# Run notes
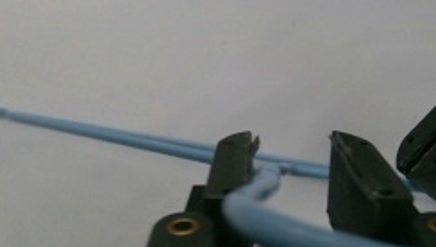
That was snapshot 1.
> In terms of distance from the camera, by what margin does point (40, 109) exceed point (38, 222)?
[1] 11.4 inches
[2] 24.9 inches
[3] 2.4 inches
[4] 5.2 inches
[3]
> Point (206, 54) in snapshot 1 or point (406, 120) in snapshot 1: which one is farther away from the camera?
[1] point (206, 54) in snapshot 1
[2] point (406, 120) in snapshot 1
[1]
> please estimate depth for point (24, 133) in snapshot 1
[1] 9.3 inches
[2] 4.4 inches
[1]
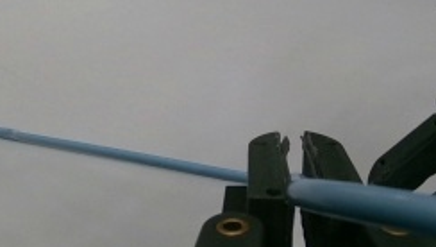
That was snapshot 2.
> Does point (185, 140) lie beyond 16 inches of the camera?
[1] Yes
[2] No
[2]
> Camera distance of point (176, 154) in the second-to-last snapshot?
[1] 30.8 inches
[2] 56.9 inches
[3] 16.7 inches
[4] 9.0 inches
[4]
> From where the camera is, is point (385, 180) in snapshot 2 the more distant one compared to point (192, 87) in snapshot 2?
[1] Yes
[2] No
[2]
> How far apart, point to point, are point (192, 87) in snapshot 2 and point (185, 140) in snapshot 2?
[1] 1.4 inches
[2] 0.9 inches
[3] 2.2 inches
[3]
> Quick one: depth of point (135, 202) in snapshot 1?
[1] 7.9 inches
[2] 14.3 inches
[1]
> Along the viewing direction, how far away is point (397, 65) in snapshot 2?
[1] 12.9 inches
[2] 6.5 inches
[1]
